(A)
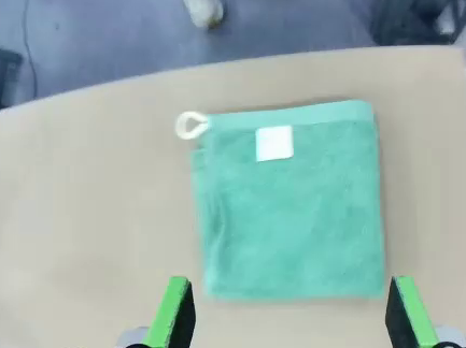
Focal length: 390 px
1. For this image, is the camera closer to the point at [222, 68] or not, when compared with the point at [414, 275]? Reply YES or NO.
NO
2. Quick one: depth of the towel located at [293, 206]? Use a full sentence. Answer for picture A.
The camera sees the towel located at [293, 206] at a depth of 35.0 centimeters.
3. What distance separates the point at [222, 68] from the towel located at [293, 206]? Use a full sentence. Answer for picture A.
In the real scene, the point at [222, 68] and the towel located at [293, 206] are separated by 16.5 centimeters, point to point.
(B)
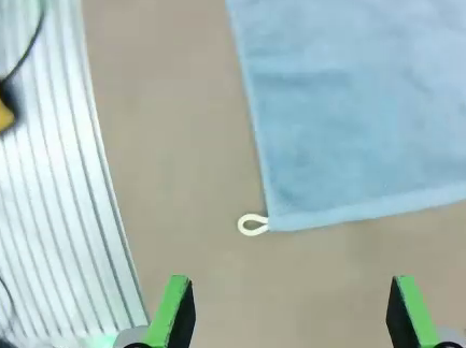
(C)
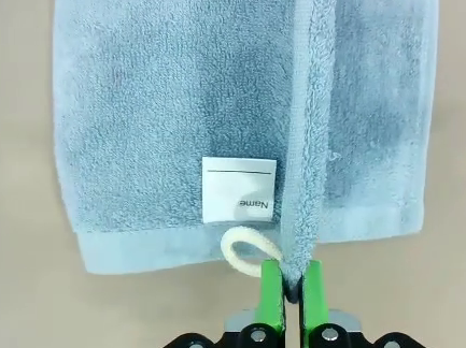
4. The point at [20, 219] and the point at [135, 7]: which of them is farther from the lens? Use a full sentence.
Of the two, the point at [20, 219] and the point at [135, 7], the farther is the point at [20, 219].
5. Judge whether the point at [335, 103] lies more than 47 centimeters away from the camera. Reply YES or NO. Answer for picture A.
NO
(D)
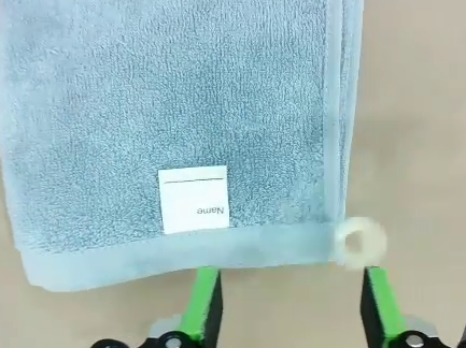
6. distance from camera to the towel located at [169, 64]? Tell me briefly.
The depth of the towel located at [169, 64] is 17.4 centimeters.
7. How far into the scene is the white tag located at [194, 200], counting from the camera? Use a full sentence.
The range from the camera to the white tag located at [194, 200] is 19.2 centimeters.
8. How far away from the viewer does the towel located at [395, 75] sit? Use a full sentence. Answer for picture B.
Along the camera's viewing axis, the towel located at [395, 75] is 35.1 centimeters out.
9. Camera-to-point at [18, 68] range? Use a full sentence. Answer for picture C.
The distance between the lens and the point at [18, 68] is 17.4 centimeters.
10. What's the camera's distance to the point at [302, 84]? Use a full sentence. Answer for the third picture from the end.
The range from the camera to the point at [302, 84] is 36.5 centimeters.
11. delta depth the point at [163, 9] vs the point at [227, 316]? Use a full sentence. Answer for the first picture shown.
Taking the point at [227, 316] as the reference, the point at [163, 9] is farther away by 107.6 centimeters.
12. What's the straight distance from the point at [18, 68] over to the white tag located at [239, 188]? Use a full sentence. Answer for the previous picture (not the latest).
The straight-line distance between the point at [18, 68] and the white tag located at [239, 188] is 12.9 centimeters.
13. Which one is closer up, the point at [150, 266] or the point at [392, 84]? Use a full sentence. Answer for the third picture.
Between the point at [150, 266] and the point at [392, 84], the lens is nearest to the point at [392, 84].
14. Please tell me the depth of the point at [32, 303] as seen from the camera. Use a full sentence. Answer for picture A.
From where the picture was taken, the point at [32, 303] is about 46.3 centimeters away.
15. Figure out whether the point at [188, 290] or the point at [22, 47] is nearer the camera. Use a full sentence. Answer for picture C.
Looking at the point at [22, 47] and the point at [188, 290], the camera sits closer to the point at [22, 47].
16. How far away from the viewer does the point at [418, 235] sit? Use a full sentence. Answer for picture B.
The picture puts the point at [418, 235] at a depth of 36.3 centimeters.
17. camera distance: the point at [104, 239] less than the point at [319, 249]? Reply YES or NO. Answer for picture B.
NO
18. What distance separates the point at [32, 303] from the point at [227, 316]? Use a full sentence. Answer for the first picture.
A straight line from the point at [32, 303] to the point at [227, 316] would be 28.0 centimeters long.
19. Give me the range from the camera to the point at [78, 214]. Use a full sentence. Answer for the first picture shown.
The camera is separated from the point at [78, 214] by 44.5 centimeters.
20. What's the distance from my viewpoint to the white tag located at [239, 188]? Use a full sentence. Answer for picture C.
The camera depth at the white tag located at [239, 188] is 18.5 centimeters.
